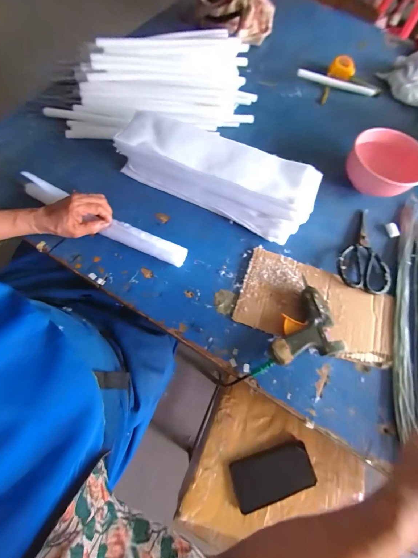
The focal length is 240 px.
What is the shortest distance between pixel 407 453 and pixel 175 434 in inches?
34.08

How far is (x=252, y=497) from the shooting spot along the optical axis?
48.6 cm

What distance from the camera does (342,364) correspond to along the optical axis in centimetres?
39.6

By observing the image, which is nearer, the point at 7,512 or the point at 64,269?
the point at 7,512

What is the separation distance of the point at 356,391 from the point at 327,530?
19.5cm

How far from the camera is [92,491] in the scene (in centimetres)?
19.5

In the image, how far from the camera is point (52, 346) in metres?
0.240

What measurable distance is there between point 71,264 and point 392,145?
0.685 m

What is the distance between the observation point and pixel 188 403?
3.219 ft

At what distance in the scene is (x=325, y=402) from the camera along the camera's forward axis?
0.376m

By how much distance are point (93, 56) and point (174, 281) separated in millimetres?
522

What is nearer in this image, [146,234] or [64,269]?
[146,234]

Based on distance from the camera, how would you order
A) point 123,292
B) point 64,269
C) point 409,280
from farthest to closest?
point 64,269
point 409,280
point 123,292

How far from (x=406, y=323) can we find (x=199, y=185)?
1.436 feet

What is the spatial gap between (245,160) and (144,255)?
24.5 centimetres

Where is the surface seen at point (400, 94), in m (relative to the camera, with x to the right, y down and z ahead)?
(0.541, -0.523, 0.668)

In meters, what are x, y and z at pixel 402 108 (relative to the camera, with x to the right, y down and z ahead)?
(0.529, -0.469, 0.648)

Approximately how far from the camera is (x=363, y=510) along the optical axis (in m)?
0.241

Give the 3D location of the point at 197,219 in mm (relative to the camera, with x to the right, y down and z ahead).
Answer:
(-24, -123, 476)

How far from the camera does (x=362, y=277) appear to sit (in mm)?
446

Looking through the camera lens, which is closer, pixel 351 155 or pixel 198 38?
pixel 351 155

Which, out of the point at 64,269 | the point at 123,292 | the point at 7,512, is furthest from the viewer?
the point at 64,269

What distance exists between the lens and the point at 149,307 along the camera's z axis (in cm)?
39.8
